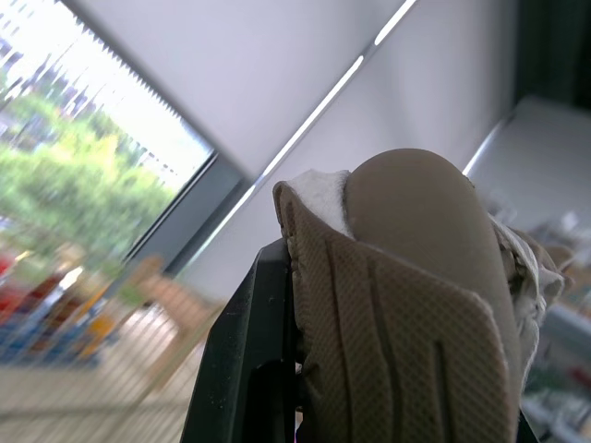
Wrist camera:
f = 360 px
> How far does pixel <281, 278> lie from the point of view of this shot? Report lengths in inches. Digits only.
3
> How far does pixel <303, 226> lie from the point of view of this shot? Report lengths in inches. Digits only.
3
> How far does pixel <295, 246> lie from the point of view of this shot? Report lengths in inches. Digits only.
3
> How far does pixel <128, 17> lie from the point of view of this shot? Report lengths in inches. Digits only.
33
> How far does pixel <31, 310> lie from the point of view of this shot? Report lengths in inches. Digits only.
15
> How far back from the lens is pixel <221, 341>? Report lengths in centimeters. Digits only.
6
